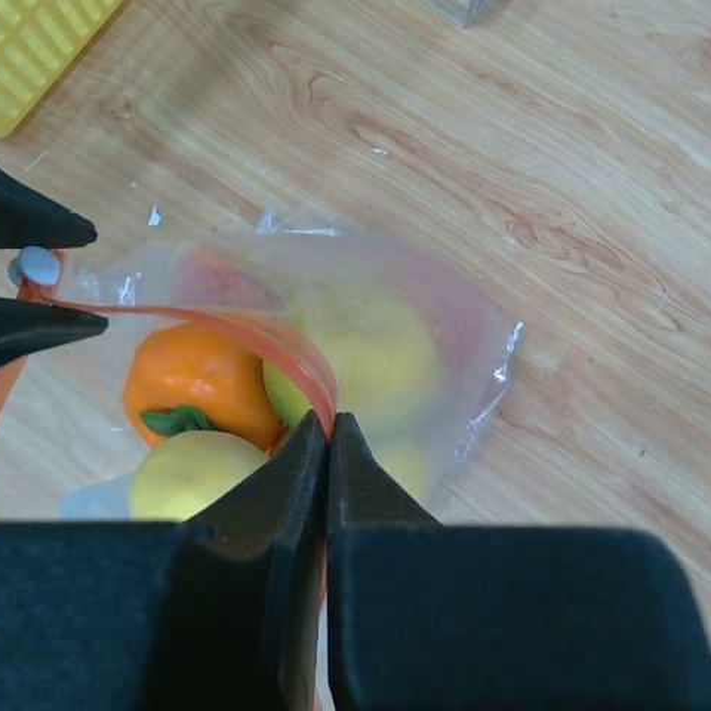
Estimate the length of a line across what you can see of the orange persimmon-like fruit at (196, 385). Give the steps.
True span: about 6.6 cm
Opposite edges: (126, 383), (264, 387)
Span in pixels = sqrt((264 - 126)^2 + (387 - 383)^2) = 138 px
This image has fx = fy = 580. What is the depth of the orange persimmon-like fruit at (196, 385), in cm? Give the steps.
Depth = focal length * true span / span in pixels = 580 * 6.6 / 138 = 27.7 cm
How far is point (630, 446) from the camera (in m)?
0.36
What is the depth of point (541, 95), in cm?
39.7
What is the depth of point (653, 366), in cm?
37.1
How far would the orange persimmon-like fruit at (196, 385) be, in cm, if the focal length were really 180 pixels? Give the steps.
Depth = focal length * true span / span in pixels = 180 * 6.6 / 138 = 8.6 cm
